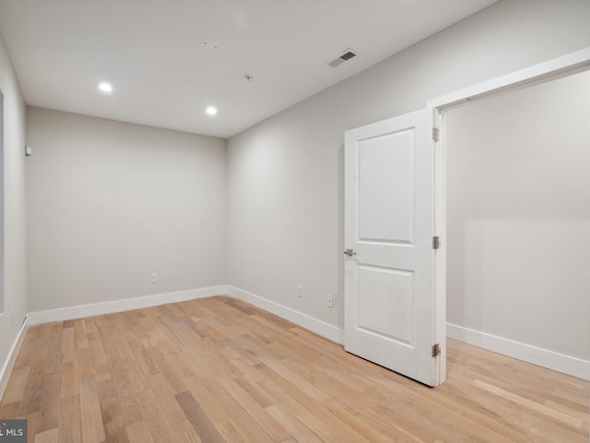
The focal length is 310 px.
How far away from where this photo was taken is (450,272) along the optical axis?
3.44 m

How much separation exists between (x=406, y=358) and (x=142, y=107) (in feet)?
12.7

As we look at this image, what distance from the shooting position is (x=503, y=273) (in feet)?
9.96

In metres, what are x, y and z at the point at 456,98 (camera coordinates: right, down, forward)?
(1.13, -0.86, 2.20)

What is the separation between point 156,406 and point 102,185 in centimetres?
317

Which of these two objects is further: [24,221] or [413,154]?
[24,221]

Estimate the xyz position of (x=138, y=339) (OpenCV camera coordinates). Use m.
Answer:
(-1.63, 1.23, 3.17)

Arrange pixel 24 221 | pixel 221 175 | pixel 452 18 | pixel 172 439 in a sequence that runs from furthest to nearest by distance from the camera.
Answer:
pixel 221 175, pixel 24 221, pixel 452 18, pixel 172 439

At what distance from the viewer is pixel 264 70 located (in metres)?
2.86

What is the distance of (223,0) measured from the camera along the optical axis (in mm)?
1937

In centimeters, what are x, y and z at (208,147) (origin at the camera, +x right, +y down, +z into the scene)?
(-142, -121, 505)

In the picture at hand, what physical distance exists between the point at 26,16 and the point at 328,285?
10.7 feet

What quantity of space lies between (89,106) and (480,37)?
4.03 meters

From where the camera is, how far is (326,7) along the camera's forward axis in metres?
2.03

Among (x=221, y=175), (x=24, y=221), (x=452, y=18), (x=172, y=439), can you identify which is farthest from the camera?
(x=221, y=175)

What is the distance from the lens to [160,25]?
2168 millimetres

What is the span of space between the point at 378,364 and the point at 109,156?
4.15m

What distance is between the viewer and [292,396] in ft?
7.12

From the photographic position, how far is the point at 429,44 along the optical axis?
7.83 feet

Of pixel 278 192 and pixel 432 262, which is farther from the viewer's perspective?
pixel 278 192

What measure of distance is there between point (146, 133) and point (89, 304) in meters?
2.47

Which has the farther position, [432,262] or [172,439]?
[432,262]

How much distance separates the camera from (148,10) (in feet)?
6.61
